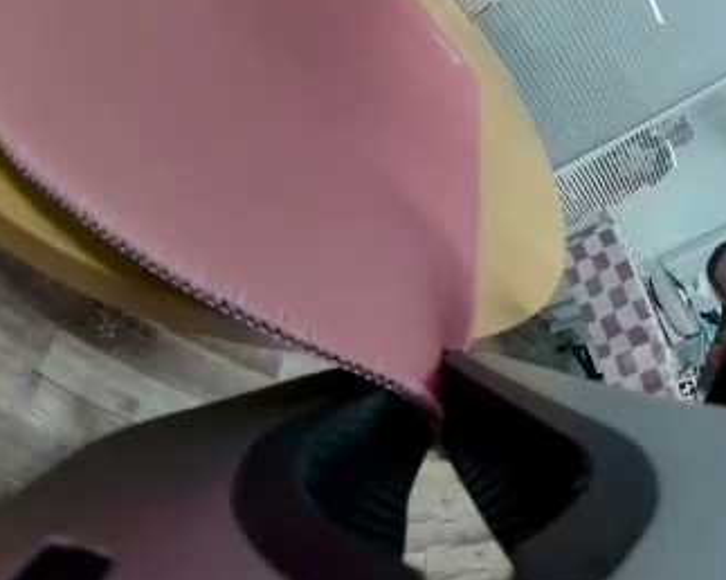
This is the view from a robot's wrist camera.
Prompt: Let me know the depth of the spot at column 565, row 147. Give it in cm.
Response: 104.4

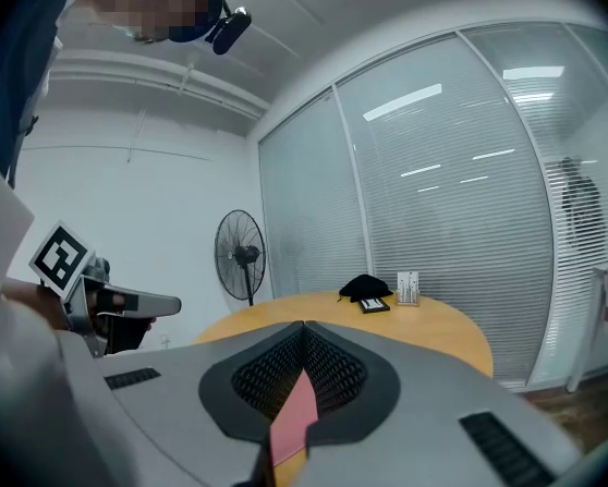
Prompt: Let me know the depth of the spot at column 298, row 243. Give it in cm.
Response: 141.6

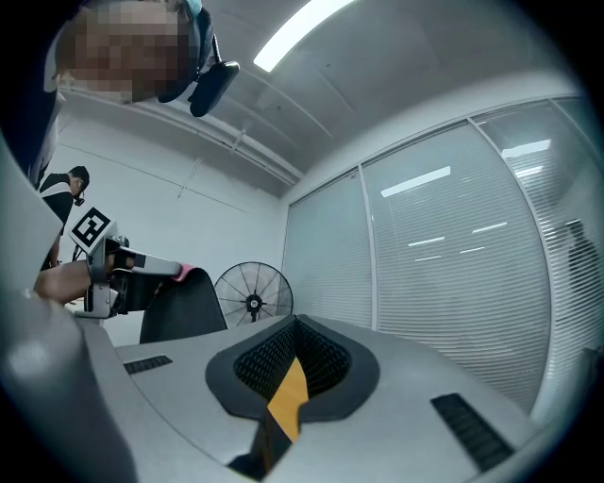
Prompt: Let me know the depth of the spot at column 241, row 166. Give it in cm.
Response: 189.4

